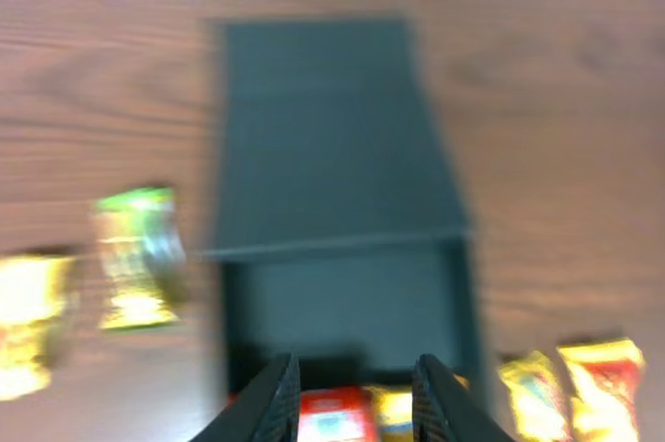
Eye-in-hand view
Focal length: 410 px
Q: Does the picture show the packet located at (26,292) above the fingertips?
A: Yes.
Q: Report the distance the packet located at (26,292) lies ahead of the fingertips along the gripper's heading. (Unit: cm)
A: 19.7 centimetres in the pointing direction.
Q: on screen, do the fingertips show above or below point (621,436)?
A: The fingertips appear above point (621,436) in the photo.
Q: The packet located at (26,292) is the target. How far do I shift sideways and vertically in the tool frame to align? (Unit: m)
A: The gripper should go 0.259 metres to the left and 0.116 metres down.
